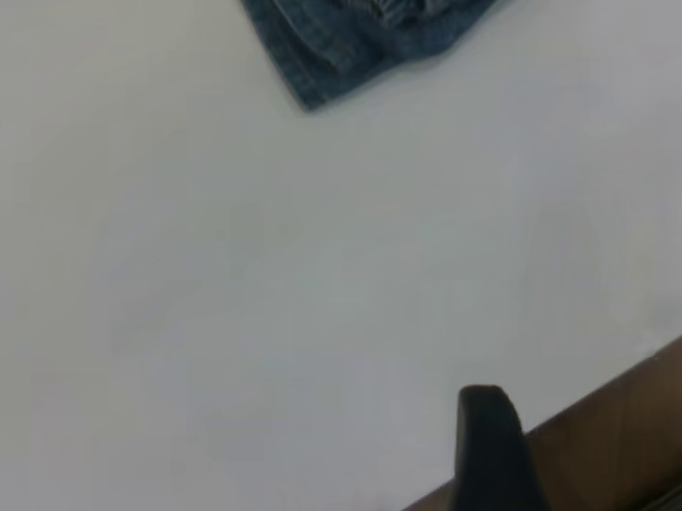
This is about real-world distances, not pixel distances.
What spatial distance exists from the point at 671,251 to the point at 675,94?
115 mm

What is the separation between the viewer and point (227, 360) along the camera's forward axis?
0.490 m

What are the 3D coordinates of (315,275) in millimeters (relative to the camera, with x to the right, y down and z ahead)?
(-17, 13, 504)

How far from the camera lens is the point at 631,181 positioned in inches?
19.72

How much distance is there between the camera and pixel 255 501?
457 millimetres

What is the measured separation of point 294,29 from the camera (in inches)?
22.19

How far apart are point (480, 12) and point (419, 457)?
32.2 cm

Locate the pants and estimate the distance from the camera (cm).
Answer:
[355,29], 55.8 cm

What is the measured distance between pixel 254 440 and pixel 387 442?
3.29 inches

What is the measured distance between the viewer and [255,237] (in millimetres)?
518

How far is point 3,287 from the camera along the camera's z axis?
1.726 feet

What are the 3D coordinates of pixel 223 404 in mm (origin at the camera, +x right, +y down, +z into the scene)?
(-75, 96, 479)

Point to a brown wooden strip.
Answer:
(636,444)

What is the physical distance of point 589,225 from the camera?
49.7 centimetres

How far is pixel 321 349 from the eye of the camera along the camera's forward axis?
1.594 ft

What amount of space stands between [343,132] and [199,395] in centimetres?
20.9
